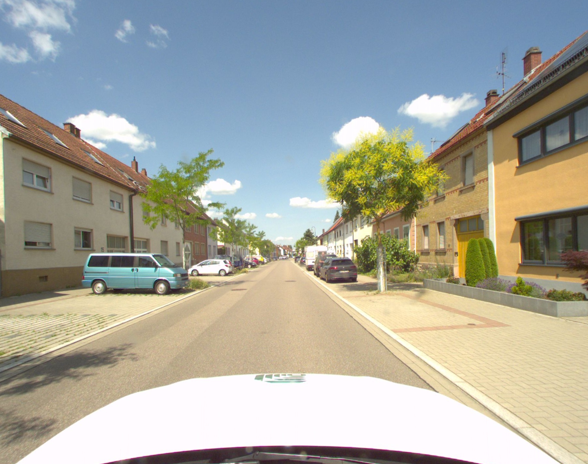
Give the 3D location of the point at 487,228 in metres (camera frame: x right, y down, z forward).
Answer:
(8.21, -0.09, 14.01)

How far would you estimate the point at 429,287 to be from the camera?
12.9 m

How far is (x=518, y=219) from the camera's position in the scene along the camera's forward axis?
12.0 meters

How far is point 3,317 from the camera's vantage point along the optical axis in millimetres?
7901

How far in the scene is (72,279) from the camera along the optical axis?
16.7 m

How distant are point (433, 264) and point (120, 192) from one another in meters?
21.9

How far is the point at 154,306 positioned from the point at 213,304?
1948mm

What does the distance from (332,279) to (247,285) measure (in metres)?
4.86

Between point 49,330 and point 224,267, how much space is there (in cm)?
2112

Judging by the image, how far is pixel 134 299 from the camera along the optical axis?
11.7 metres

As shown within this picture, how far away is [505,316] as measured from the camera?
737 cm

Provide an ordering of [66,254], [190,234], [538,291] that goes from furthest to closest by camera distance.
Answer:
1. [190,234]
2. [66,254]
3. [538,291]

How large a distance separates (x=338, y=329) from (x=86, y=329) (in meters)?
5.61

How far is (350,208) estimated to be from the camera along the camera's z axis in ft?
43.2

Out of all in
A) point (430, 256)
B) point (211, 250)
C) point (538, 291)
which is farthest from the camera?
point (211, 250)

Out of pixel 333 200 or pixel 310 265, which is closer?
pixel 333 200

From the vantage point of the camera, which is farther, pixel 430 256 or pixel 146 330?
pixel 430 256

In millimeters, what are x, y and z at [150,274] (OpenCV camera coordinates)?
(-6420, 1881, 13525)

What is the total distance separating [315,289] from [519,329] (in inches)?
382

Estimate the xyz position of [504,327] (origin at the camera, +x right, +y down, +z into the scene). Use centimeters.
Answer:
(413, 187, 634)

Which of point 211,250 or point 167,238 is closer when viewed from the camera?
point 167,238

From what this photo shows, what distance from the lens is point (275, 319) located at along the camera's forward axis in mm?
7525

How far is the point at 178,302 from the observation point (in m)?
11.3
